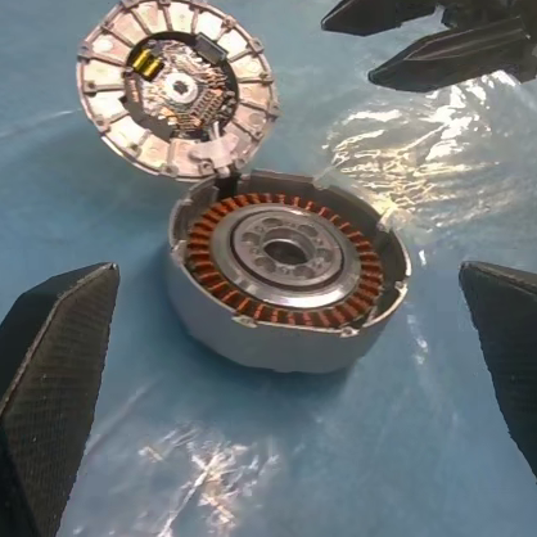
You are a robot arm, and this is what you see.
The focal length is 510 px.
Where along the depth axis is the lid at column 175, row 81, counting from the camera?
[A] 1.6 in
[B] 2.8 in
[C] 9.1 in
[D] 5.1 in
[C] 9.1 in
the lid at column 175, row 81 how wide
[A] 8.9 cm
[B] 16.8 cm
[A] 8.9 cm
